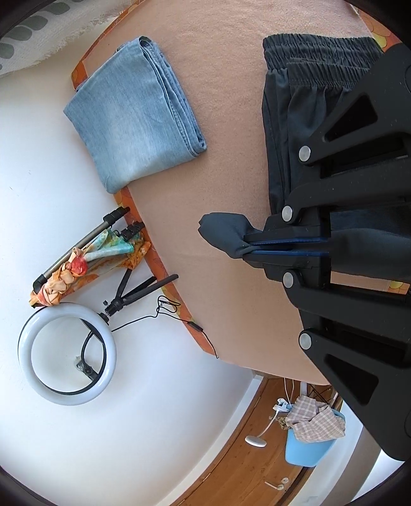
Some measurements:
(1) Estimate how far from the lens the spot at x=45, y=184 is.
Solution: 13 inches
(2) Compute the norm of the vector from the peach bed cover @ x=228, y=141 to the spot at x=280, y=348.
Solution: 22 inches
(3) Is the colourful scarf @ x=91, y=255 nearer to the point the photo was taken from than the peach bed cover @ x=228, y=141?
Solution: no
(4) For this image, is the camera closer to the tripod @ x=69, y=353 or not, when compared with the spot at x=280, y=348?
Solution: yes
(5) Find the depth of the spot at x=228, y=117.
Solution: 9 inches
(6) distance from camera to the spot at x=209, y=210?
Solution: 13 inches
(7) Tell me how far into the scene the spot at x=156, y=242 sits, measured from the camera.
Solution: 19 inches
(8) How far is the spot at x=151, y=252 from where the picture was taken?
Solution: 21 inches
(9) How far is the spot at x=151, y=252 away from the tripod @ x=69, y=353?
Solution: 15 inches
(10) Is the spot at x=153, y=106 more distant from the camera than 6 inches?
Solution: yes
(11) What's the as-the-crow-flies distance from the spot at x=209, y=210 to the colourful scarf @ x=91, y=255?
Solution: 10 inches
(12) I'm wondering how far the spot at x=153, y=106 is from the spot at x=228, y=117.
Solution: 5 inches
